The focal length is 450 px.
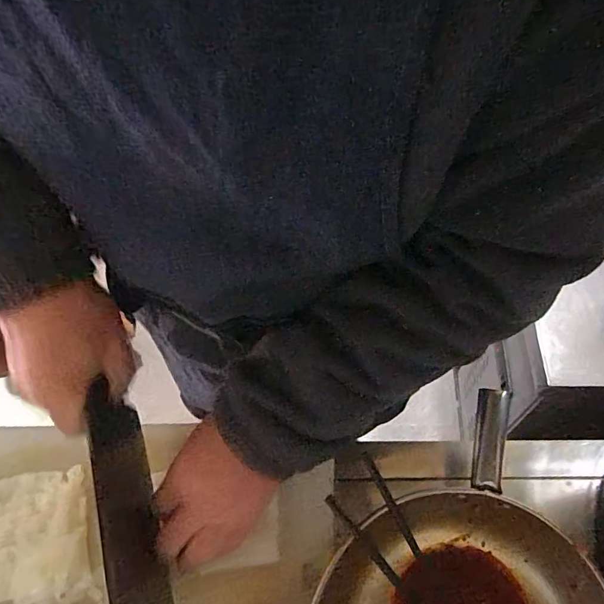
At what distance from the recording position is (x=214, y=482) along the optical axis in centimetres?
36.5

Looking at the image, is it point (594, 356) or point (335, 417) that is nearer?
point (335, 417)

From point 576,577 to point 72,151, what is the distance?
484 mm

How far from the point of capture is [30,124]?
281 millimetres

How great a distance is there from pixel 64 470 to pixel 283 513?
21.4 centimetres

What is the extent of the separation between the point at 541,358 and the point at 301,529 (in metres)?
0.40

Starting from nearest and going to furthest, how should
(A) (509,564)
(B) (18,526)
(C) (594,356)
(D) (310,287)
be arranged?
1. (D) (310,287)
2. (A) (509,564)
3. (B) (18,526)
4. (C) (594,356)

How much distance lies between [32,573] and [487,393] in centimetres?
41.7

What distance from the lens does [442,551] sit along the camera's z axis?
0.40 meters

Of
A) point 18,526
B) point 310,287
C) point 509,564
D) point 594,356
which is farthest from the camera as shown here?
point 594,356

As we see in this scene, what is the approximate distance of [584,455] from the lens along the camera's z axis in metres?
0.44

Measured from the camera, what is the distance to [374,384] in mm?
338

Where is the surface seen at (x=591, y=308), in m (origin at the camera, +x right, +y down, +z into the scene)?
(0.438, 0.012, 0.605)

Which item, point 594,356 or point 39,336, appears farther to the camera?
point 594,356

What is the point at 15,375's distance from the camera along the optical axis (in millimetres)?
364

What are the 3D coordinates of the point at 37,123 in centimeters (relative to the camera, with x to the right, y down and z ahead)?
(-13.8, -9.6, 27.8)

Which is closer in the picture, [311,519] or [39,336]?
[39,336]

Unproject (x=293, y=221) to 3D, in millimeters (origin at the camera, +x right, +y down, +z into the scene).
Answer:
(-2, -51, 295)

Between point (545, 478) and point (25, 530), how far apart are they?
484mm

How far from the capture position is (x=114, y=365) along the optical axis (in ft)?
1.25

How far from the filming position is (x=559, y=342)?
0.59 meters

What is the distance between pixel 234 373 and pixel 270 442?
6.3 centimetres

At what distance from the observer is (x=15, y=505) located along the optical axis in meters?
0.45
